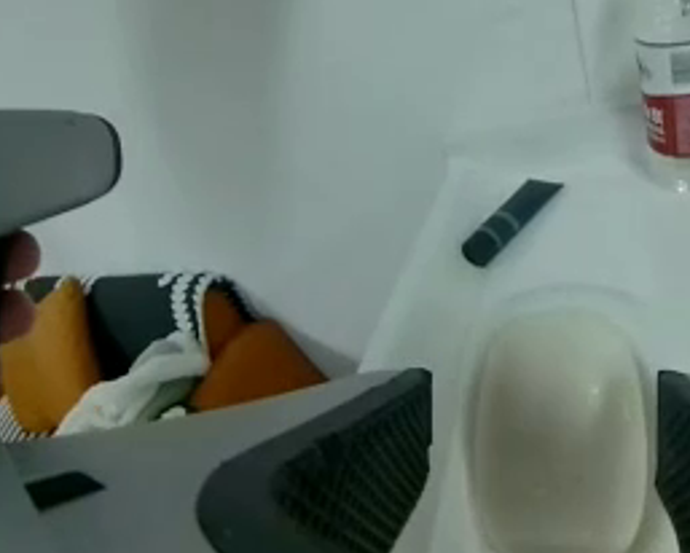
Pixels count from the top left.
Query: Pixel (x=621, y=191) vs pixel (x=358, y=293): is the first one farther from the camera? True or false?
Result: false
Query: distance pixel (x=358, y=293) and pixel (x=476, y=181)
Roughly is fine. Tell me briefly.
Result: Around 38 cm.
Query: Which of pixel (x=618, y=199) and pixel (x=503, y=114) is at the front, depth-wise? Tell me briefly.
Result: Going with pixel (x=618, y=199).
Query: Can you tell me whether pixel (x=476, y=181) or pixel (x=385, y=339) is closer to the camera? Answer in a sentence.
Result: It looks like pixel (x=385, y=339) is nearer.
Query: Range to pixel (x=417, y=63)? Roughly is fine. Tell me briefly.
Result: 38 cm or so.
